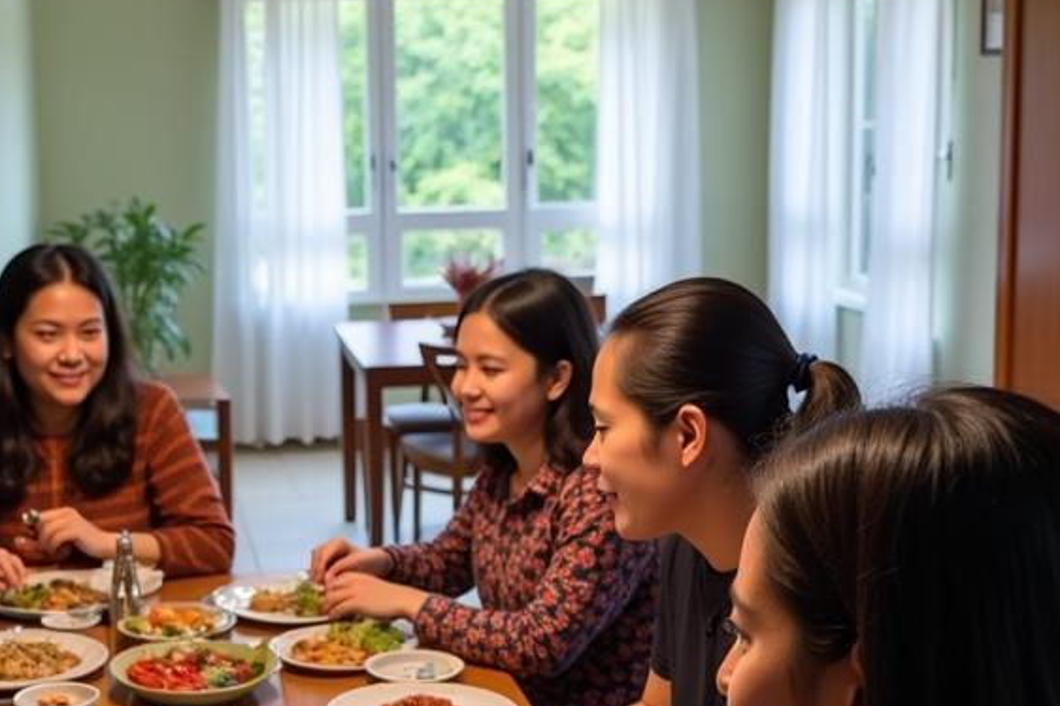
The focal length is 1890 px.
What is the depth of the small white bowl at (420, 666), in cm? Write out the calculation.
Edge pixels: (365, 663), (463, 663)
Actual span: about 13.6 cm
Apparent span = 463 - 365 = 98 px
Depth = focal length * actual span / apparent span = 1890 * 13.6 / 98 = 262.3 cm
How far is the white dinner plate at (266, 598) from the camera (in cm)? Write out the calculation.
Edge pixels: (209, 602), (321, 595)
Actual span: about 18.0 cm
Apparent span = sqrt((321 - 209)^2 + (602 - 595)^2) = 112 px
Depth = focal length * actual span / apparent span = 1890 * 18.0 / 112 = 303.8 cm
